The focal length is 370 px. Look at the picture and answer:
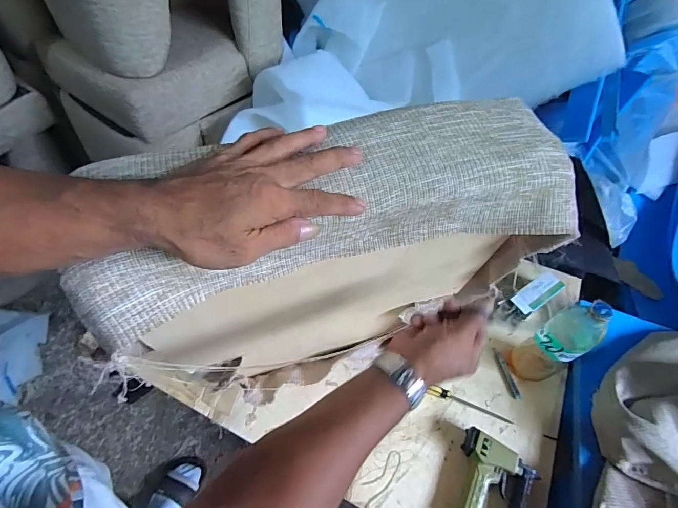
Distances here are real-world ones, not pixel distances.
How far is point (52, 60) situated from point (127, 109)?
1.077 feet

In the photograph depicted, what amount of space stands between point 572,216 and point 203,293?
1.213 ft

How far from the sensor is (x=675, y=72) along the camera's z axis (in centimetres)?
97.6

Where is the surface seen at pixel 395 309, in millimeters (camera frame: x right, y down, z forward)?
(98, 96, 649)

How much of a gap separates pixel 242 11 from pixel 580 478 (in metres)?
1.26

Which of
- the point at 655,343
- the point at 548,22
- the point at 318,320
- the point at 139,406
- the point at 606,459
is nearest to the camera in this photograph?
the point at 318,320

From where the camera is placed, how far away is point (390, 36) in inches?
45.49

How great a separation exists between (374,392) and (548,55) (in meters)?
1.05

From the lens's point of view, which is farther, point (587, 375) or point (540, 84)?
point (540, 84)

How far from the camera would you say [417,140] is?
36.3 centimetres

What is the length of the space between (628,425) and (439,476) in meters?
0.34

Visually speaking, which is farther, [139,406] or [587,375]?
[139,406]

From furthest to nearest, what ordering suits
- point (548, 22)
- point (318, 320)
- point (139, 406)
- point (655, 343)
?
point (139, 406)
point (548, 22)
point (655, 343)
point (318, 320)

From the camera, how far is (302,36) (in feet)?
3.95

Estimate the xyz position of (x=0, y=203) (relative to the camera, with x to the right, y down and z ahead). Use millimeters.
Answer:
(-232, -35, 256)

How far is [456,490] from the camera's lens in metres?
0.68

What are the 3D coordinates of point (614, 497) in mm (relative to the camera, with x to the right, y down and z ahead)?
(455, 403, 619)

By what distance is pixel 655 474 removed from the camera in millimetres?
633

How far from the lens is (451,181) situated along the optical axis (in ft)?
1.15

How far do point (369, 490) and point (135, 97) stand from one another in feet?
3.15

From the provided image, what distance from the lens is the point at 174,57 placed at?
0.97m

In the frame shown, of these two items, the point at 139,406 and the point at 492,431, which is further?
the point at 139,406

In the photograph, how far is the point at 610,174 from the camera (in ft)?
3.38
